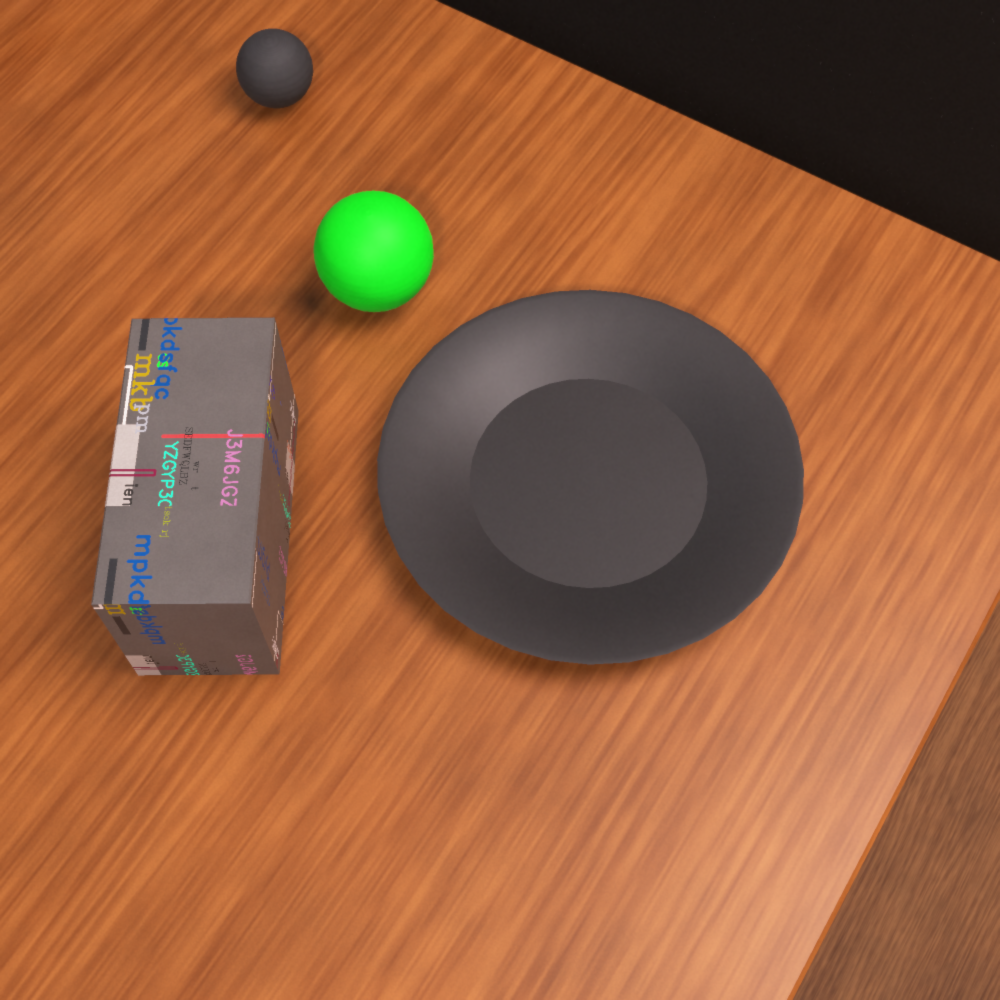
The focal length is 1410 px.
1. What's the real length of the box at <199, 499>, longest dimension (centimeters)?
15
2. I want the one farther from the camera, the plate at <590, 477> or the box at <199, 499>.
plate
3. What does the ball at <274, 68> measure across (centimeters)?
4
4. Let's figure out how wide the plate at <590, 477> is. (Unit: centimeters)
19
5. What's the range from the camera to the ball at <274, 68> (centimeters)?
72
